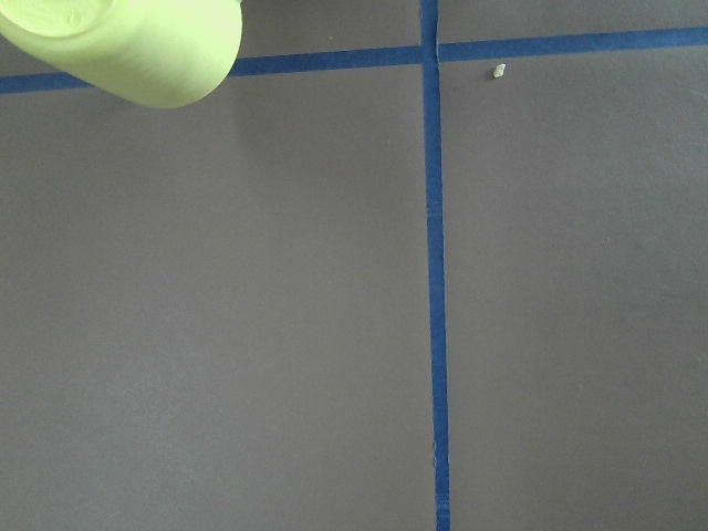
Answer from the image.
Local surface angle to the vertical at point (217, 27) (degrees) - 5°
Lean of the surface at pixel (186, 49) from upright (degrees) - 7°
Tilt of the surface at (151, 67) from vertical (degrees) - 10°
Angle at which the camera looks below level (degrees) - 77°
